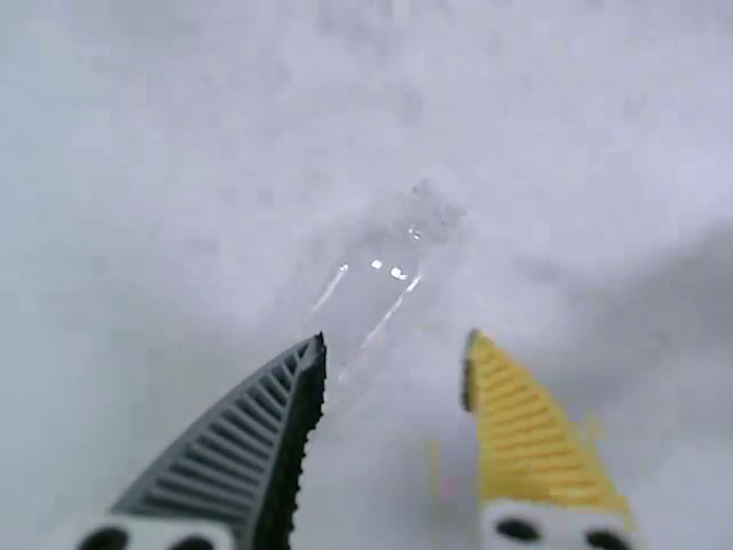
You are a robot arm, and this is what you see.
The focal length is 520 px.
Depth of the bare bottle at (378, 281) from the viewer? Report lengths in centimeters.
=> ~20.9 cm.
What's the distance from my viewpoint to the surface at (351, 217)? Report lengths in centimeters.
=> ~19.9 cm.
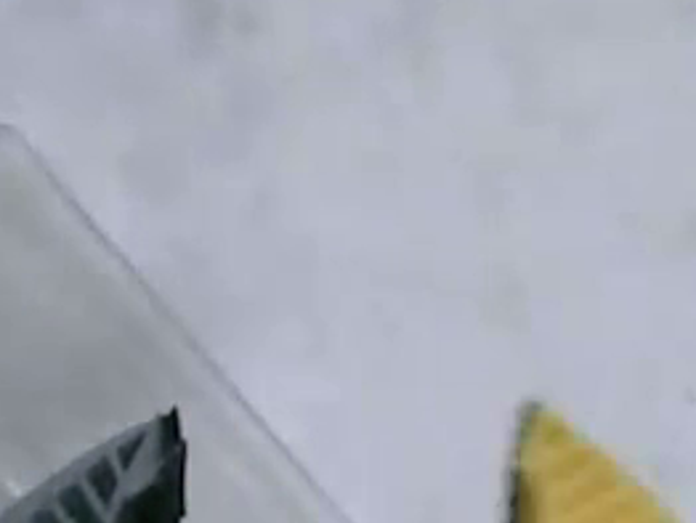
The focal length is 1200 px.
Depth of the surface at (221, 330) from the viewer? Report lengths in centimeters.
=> ~19.3 cm.
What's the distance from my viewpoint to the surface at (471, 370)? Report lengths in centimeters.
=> ~18.9 cm.
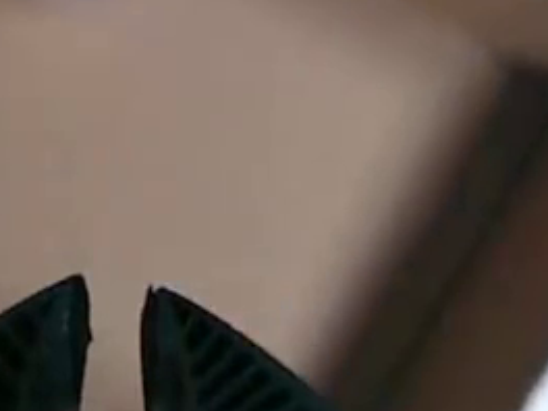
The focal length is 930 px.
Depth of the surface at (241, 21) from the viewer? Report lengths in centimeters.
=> ~23.8 cm.
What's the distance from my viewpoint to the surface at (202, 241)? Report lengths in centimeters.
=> ~23.8 cm.
